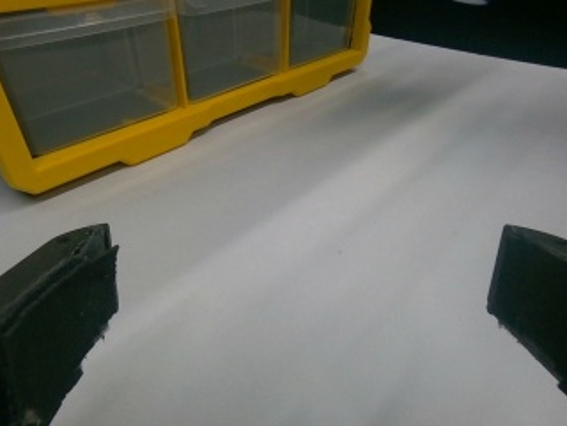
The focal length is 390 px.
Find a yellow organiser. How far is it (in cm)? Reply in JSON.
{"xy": [84, 84], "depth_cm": 24.3}
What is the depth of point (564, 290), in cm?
6.1
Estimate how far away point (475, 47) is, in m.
0.539
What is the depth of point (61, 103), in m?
0.238
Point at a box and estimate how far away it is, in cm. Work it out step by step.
Position in the image: (80, 57)
Endpoints: (6, 88), (165, 32)
Span in pixels = √((165 − 6)² + (88 − 32)²) = 169 px
Physical span ≈ 10.7 cm
Depth = focal length × physical span / span in pixels = 390 × 10.7 / 169 = 24.7 cm
